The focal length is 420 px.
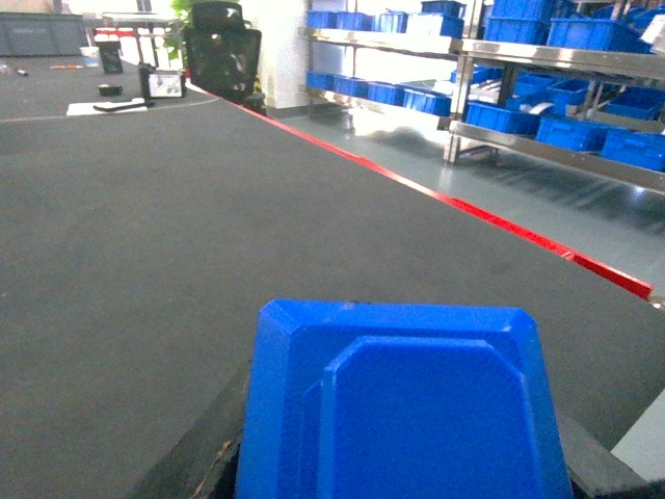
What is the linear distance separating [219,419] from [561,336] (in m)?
0.445

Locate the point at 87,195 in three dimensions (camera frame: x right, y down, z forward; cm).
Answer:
(-43.5, -10.9, 71.3)

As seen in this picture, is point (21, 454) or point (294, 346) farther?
point (21, 454)

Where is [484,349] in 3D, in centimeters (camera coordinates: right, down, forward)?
(2.2, 1.4, 6.4)

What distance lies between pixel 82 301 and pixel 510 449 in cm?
50.4

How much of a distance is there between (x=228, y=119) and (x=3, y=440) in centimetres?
104.0

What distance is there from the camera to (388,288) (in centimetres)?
49.9

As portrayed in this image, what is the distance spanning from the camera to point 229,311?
45.0 cm

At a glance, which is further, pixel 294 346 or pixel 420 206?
pixel 420 206

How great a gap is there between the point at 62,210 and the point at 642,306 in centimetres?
82.2

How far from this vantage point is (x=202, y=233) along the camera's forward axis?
0.606 m

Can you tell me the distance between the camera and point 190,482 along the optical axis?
0.198 ft

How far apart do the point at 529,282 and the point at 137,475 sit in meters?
0.456

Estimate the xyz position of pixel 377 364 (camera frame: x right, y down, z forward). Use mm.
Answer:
(5, 15, 61)

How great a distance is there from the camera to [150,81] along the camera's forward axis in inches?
54.38

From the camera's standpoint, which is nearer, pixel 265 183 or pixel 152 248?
pixel 152 248

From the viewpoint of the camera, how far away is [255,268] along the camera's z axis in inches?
20.72

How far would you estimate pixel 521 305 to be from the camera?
1.566ft

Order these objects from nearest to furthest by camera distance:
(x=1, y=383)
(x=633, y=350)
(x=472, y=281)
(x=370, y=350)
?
(x=370, y=350) → (x=1, y=383) → (x=633, y=350) → (x=472, y=281)

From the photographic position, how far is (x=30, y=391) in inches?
13.77

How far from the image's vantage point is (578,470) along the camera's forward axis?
0.065m

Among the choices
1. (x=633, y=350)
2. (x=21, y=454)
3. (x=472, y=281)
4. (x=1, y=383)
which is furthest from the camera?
(x=472, y=281)
